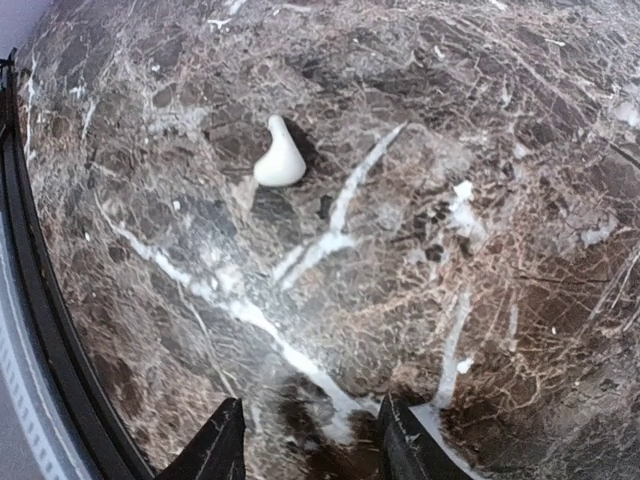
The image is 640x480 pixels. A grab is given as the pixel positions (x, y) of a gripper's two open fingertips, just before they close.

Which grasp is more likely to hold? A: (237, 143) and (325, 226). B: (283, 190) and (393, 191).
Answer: A

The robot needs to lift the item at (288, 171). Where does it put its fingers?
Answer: [[245, 155], [339, 154]]

